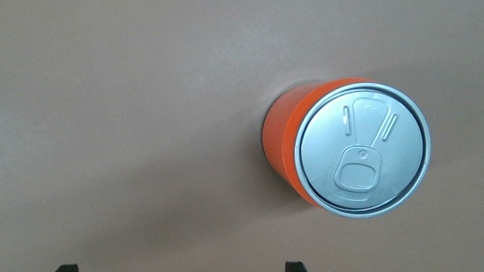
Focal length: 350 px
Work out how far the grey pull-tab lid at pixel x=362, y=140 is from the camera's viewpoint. 41.6 cm.
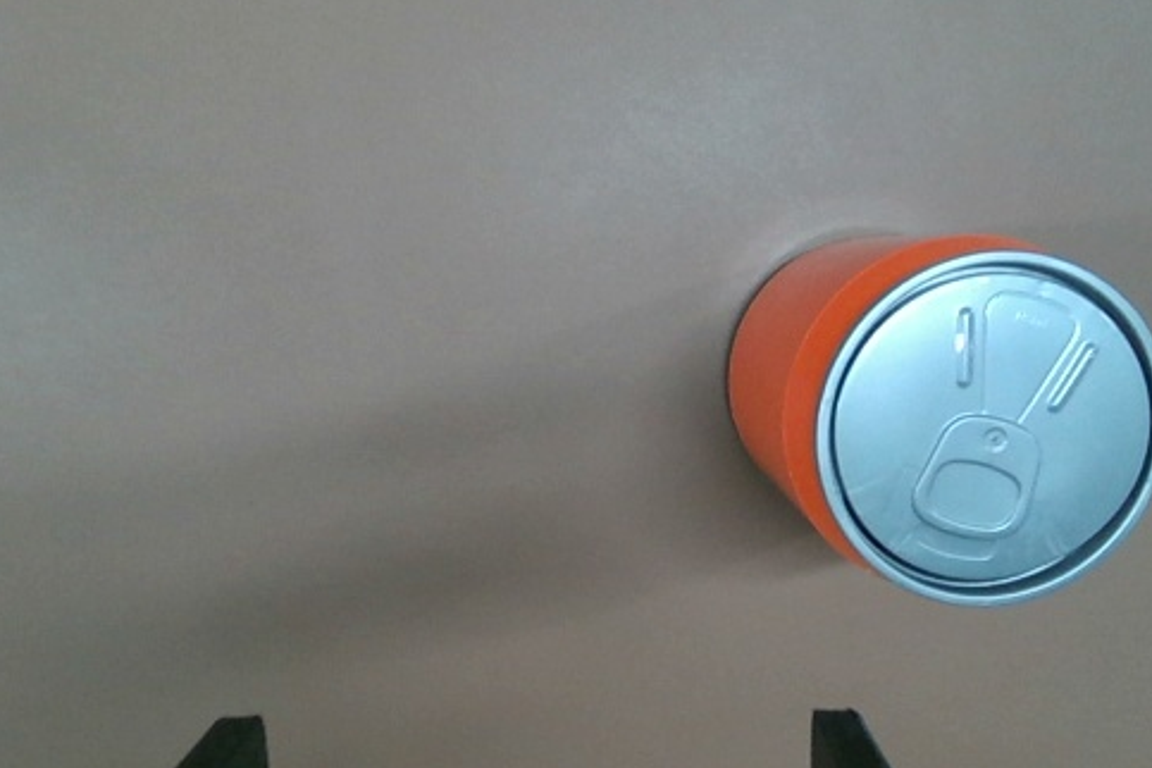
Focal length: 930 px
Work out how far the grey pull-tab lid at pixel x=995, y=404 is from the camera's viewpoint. 41.9 cm.
